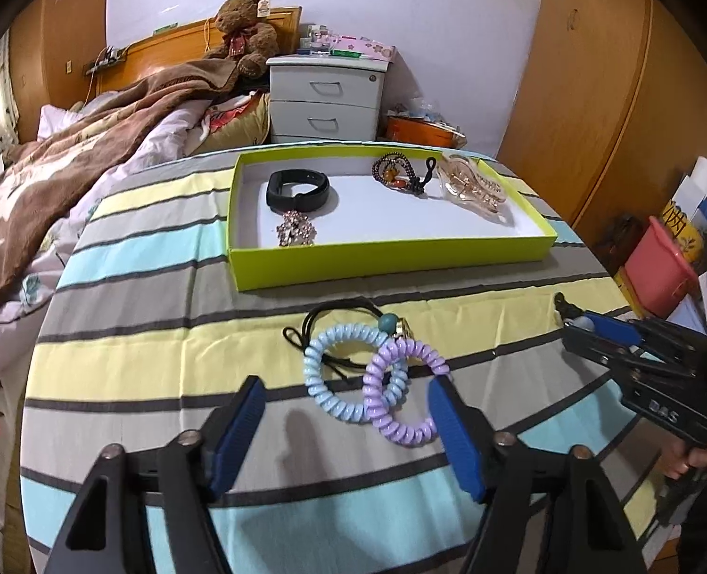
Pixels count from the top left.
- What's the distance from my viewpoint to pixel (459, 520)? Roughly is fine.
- 10 centimetres
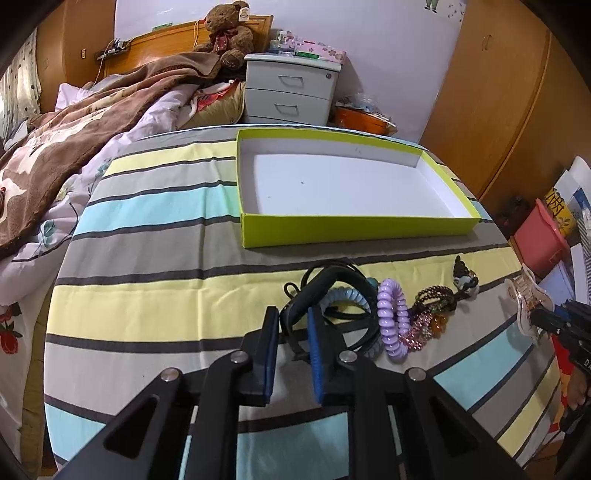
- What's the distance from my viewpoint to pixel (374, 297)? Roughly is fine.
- 14 centimetres
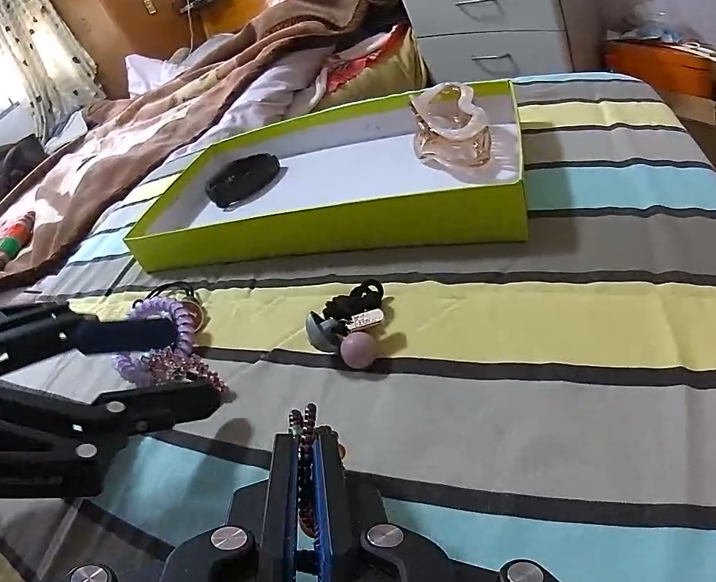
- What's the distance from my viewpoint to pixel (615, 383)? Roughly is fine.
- 14 centimetres
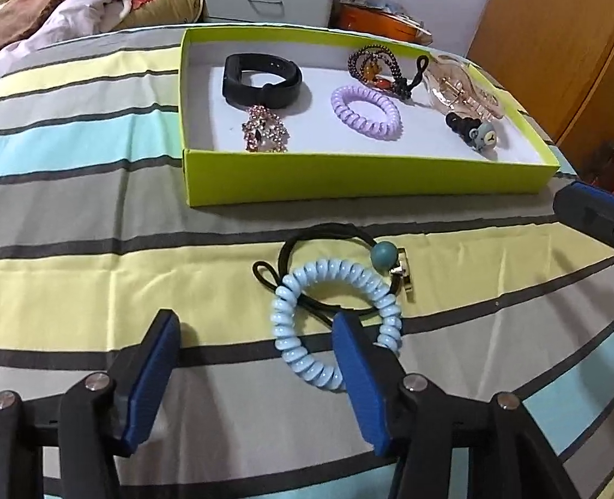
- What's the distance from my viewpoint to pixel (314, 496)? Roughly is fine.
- 10 centimetres
